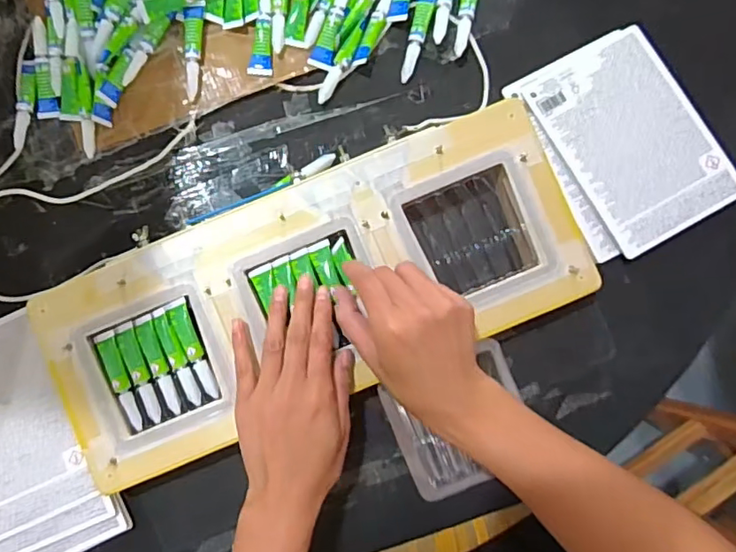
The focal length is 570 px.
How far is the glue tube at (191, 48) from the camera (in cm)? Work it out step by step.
Endpoints: (193, 5), (195, 104)
True size ≈ 8.4 cm
Apparent size = √((195 − 193)² + (104 − 5)²) = 99 px
Depth = focal length × true size / apparent size = 570 × 8.4 / 99 = 48.4 cm
